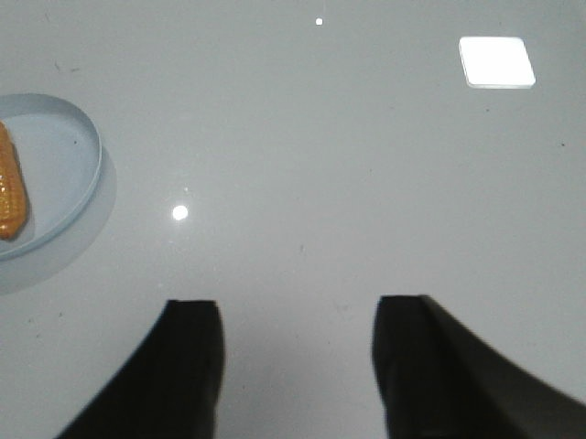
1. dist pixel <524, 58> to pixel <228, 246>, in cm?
Approximately 39.5 centimetres
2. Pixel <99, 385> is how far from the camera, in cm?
Approximately 33.1 centimetres
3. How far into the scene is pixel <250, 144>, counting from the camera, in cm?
Approximately 44.8 centimetres
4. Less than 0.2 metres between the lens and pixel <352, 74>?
No
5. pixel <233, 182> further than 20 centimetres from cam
Yes
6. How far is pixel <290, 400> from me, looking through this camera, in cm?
Approximately 32.6 centimetres
